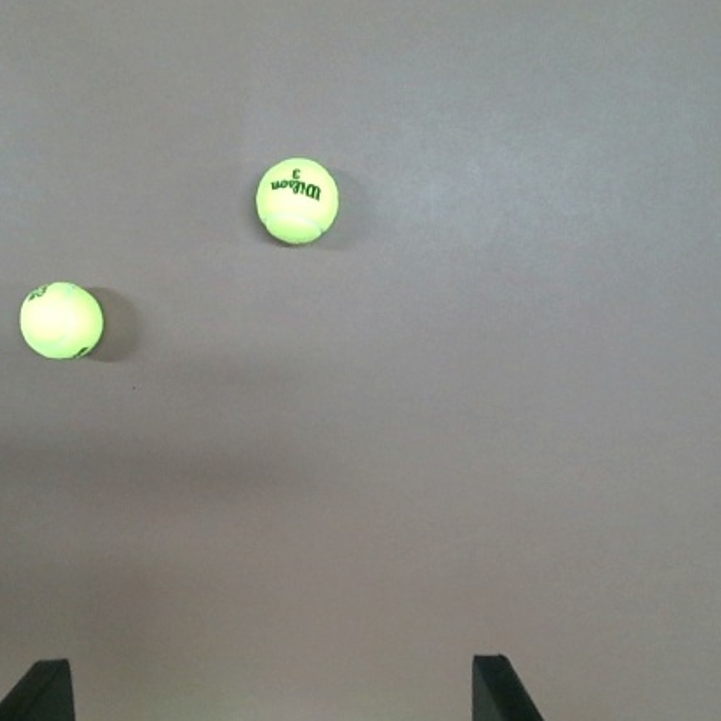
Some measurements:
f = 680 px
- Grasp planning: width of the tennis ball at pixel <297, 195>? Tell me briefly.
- For the tennis ball at pixel <297, 195>, the width is 0.066 m.
